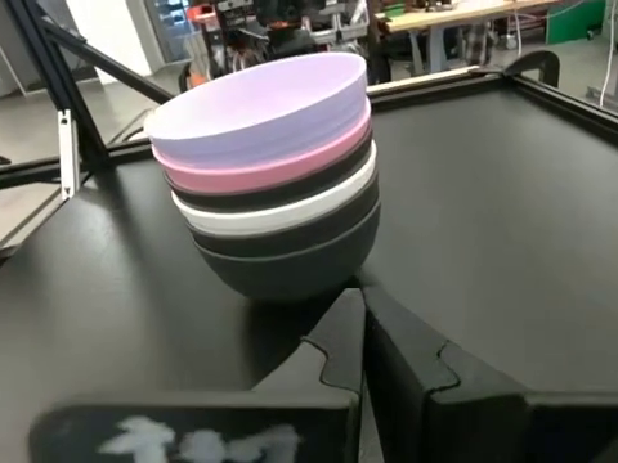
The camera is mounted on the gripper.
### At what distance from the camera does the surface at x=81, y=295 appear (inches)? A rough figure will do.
Approx. 16 inches.

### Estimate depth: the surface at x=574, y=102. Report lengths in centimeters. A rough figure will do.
Approx. 56 centimeters.

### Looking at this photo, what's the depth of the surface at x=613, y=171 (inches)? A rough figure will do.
Approx. 17 inches.

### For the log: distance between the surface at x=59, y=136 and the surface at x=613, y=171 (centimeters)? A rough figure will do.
Approx. 78 centimeters.

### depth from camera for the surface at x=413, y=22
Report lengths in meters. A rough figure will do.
Approx. 2.20 meters.

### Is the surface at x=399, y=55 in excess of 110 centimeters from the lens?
Yep.

